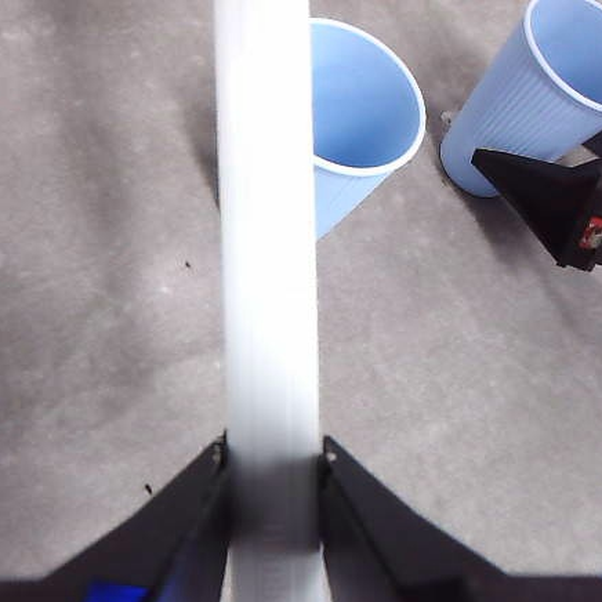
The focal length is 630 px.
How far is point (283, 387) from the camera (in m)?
0.12
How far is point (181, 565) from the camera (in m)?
0.09
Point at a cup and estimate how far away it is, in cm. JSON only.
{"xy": [550, 93], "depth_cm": 31.0}
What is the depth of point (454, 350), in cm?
37.5
